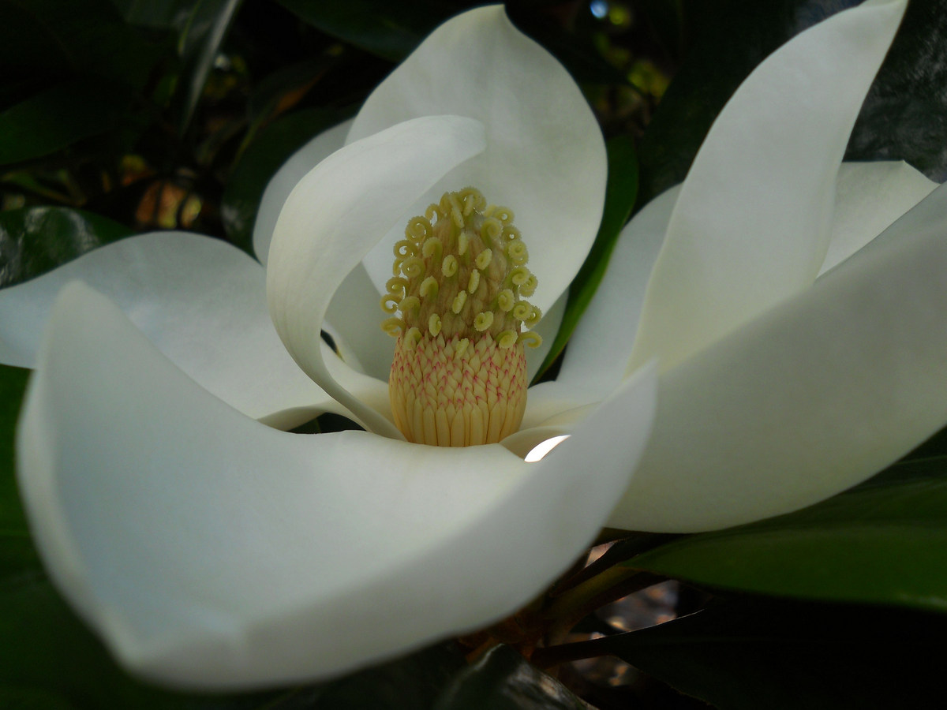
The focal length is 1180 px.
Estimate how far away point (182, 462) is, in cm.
14.6
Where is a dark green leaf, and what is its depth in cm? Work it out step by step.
Location: (603, 240)
Edges: (540, 372), (634, 143)
Apparent size = √((634 - 540)² + (372 - 143)²) = 248 px
Actual size ≈ 4.7 cm
Distance from the camera = focal length · actual size / apparent size = 1180 · 4.7 / 248 = 22.4 cm
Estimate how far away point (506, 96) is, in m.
0.211
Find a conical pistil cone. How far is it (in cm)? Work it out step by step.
Location: (458, 390)
Edges: (388, 390), (525, 390)
Apparent size = 525 - 388 = 137 px
Actual size ≈ 2.1 cm
Distance from the camera = focal length · actual size / apparent size = 1180 · 2.1 / 137 = 18.1 cm
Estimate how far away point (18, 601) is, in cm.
14.0
